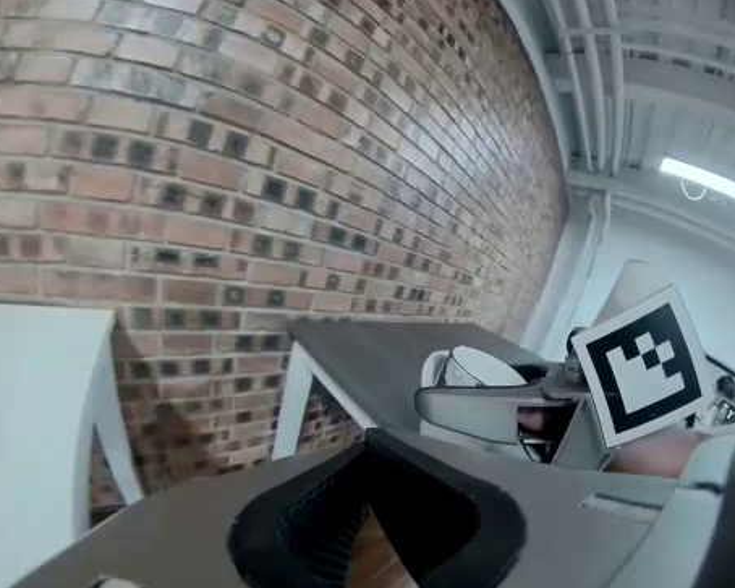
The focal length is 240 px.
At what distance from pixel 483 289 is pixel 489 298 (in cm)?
18.7

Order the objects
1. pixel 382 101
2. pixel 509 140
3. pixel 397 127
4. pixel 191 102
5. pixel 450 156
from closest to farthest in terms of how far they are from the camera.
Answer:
pixel 191 102 → pixel 382 101 → pixel 397 127 → pixel 450 156 → pixel 509 140

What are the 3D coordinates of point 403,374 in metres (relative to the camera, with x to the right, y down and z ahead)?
(0.080, 0.175, 0.510)

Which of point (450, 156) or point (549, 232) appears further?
point (549, 232)

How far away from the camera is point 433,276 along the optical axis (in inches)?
37.98

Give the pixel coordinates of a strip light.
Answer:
(722, 187)

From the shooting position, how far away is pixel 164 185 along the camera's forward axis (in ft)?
1.101

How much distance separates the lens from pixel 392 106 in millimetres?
575

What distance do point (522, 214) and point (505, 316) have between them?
876 mm

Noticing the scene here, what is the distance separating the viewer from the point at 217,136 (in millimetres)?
365

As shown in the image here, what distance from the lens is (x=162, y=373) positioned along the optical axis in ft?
1.397

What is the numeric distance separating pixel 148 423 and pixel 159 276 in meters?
0.377

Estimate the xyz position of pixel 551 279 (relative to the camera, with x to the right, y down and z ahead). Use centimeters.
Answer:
(231.7, -20.8, 270.3)

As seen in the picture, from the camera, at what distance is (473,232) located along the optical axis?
1.064m

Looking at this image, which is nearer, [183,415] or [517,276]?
[183,415]

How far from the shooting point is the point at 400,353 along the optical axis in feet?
2.043

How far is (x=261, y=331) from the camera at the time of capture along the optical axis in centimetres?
56.4

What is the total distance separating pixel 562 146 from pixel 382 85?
2199mm
